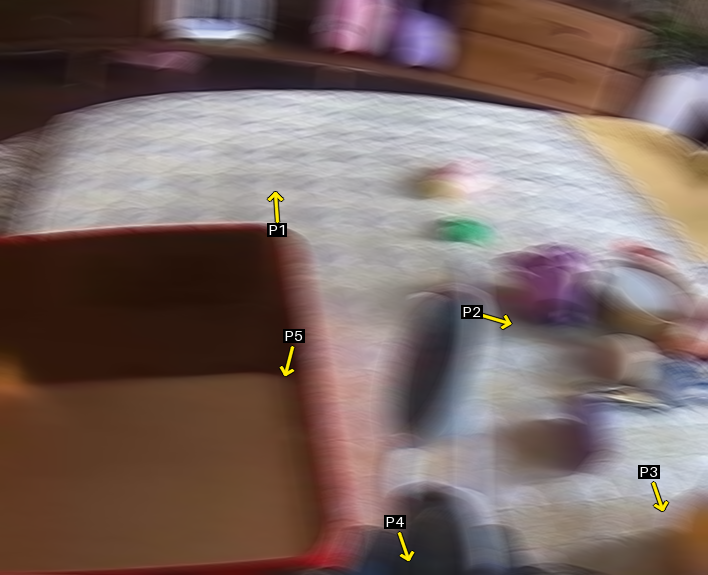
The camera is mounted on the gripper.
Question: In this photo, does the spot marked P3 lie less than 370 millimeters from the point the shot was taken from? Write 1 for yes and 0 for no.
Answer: 1

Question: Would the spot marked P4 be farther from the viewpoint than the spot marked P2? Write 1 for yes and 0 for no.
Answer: 0

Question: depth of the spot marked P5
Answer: 307 millimeters

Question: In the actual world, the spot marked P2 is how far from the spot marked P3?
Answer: 146 millimeters

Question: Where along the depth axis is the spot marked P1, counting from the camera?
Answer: 448 millimeters

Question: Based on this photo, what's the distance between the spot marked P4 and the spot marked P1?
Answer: 352 millimeters

